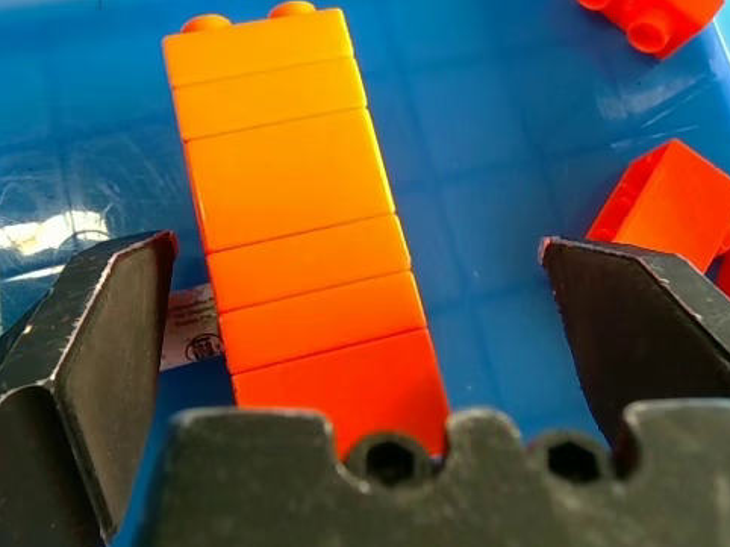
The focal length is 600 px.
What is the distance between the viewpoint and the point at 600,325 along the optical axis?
3.57 inches

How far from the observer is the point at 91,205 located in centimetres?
12.1

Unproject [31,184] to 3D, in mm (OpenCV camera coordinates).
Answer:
(-70, -19, 119)

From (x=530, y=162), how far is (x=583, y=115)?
0.019m

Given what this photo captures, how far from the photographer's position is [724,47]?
155 mm

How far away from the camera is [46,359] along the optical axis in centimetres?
6.0

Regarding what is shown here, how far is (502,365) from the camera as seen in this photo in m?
0.130

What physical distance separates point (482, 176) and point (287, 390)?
0.073 m

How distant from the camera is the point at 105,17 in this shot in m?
0.126

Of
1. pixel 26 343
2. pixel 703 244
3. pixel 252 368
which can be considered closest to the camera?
pixel 26 343

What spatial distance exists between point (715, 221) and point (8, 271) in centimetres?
14.7

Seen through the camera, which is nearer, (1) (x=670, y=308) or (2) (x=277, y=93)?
(1) (x=670, y=308)

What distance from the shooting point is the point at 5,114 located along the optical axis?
0.120 m

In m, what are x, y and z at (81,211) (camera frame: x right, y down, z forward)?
(-0.060, -0.013, 0.120)

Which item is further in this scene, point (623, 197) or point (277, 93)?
point (623, 197)

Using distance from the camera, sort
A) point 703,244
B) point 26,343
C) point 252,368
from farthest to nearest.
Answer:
point 703,244 > point 252,368 > point 26,343

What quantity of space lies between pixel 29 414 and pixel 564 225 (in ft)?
0.379

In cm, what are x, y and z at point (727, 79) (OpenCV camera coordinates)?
(9.2, -4.9, 15.5)

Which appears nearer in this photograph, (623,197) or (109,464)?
(109,464)

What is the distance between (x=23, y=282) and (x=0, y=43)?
0.175 feet

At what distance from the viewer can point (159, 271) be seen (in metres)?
0.093

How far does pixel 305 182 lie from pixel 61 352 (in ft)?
0.158

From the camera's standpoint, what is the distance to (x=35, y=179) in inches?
4.71
